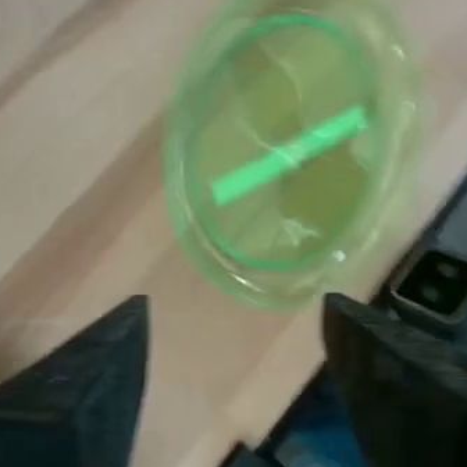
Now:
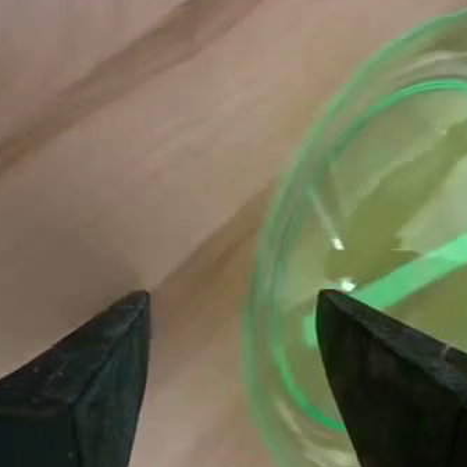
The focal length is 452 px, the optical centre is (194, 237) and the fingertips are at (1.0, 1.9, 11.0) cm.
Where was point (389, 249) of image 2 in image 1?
[271, 135]
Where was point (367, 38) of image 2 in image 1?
out of view
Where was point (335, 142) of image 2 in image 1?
[207, 71]
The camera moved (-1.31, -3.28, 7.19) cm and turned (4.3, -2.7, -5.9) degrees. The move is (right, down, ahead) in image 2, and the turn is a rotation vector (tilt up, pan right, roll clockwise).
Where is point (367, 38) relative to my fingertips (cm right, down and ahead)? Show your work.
In image 1: out of view, so can't triangulate
Depth ≈ 12.1 cm
Right of the camera = (x - centre x) × depth / focal length = (367 - 194) × 12.1 / 452 = 4.6 cm
Down from the camera = (y - centre y) × depth / focal length = (38 - 237) × 12.1 / 452 = -5.3 cm
Offset = (right, down, depth) - fingertips = (4.6, -5.3, 12.1) - (1.0, 1.9, 11.0) = (3.6, -7.2, 1.1) cm
Between the fingers? no
